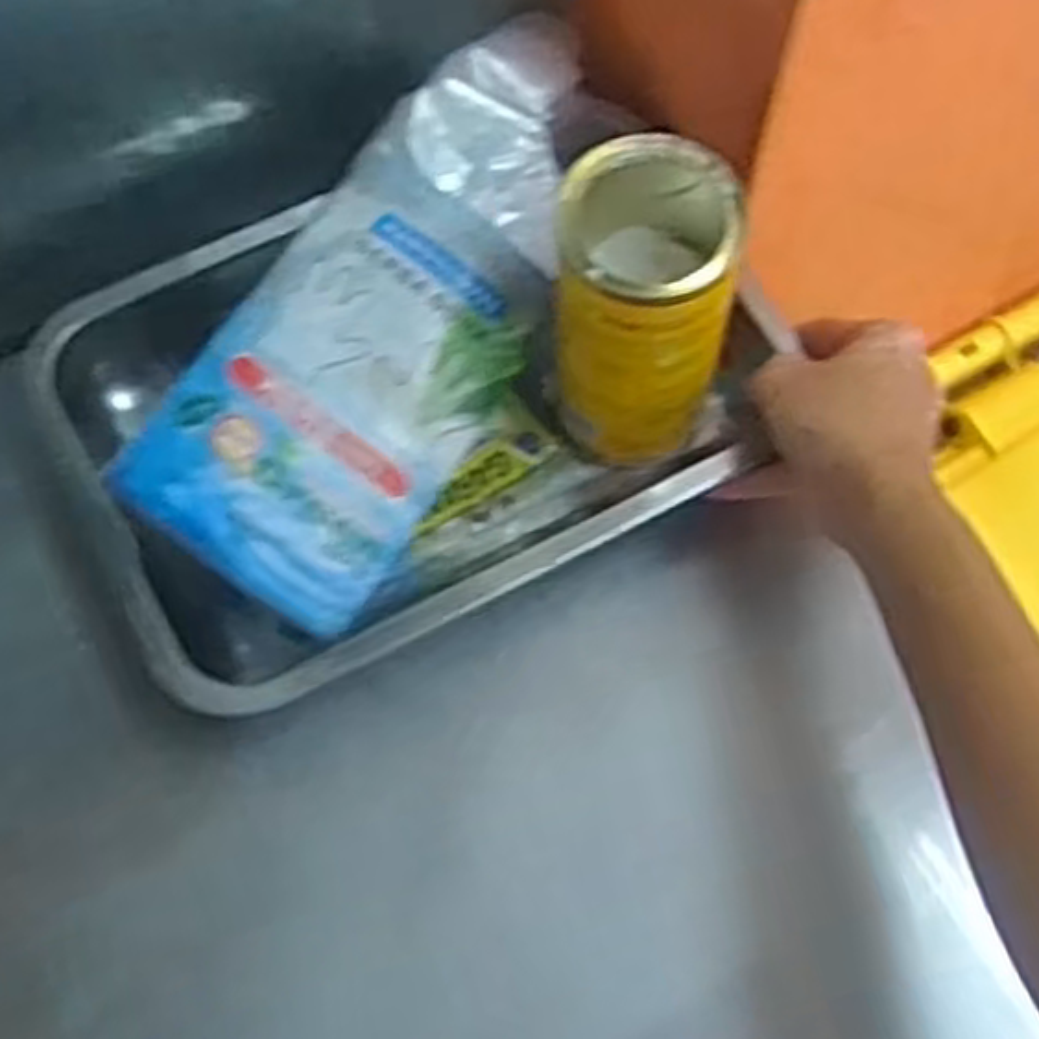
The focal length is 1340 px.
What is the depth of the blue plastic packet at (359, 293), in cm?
57.2
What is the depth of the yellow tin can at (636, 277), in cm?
56.1
